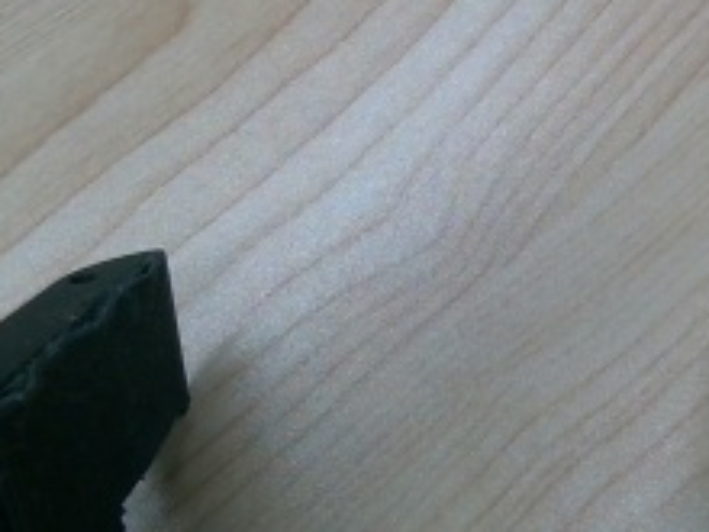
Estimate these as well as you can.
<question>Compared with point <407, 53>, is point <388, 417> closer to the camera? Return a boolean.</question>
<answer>true</answer>
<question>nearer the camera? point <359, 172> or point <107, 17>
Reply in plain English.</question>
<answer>When point <359, 172> and point <107, 17> are compared by distance to the camera, the closer is point <359, 172>.</answer>
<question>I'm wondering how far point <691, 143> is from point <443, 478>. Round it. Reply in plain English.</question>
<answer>The straight-line distance between point <443, 478> and point <691, 143> is 7 centimeters.</answer>
